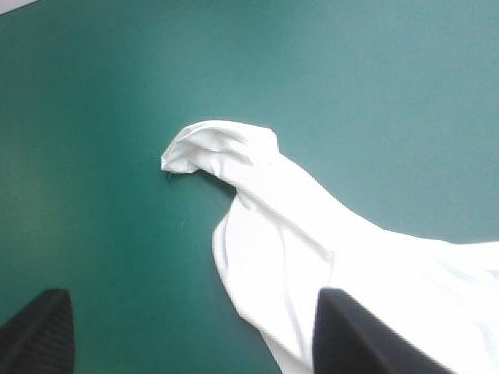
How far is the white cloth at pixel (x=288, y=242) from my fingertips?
Approximately 292 millimeters
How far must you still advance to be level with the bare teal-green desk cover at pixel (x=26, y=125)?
Approximately 389 millimeters
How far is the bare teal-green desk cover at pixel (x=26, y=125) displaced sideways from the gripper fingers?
Left by 163 millimeters
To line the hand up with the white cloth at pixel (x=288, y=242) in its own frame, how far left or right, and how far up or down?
Right by 79 millimeters, down by 108 millimeters
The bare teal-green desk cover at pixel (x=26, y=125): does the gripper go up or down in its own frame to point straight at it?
Down
